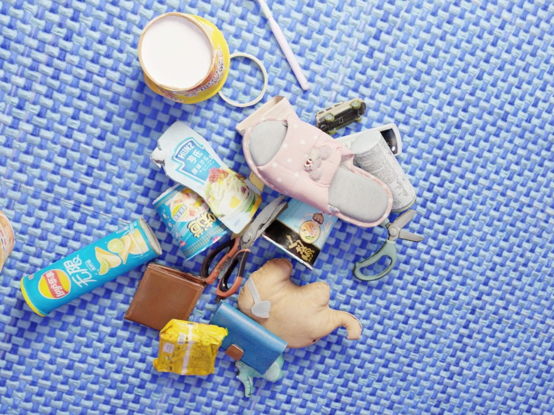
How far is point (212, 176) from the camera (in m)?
0.88
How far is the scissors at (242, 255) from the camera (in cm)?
91.3
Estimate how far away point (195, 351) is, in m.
0.93
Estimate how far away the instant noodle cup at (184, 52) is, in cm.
84.0
